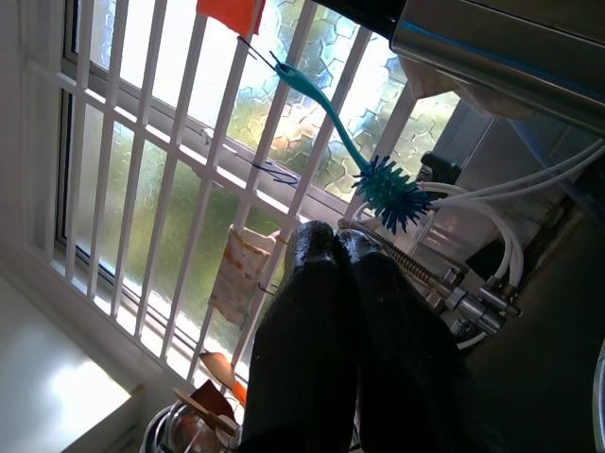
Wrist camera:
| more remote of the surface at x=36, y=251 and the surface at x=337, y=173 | surface at x=36, y=251 |
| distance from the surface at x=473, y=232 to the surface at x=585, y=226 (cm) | 14.0 |
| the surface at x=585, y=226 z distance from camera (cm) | 42.7 |
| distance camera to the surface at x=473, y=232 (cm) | 54.3 |
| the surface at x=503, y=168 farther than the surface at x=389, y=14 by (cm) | 17.8 |
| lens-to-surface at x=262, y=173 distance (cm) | 72.3 |
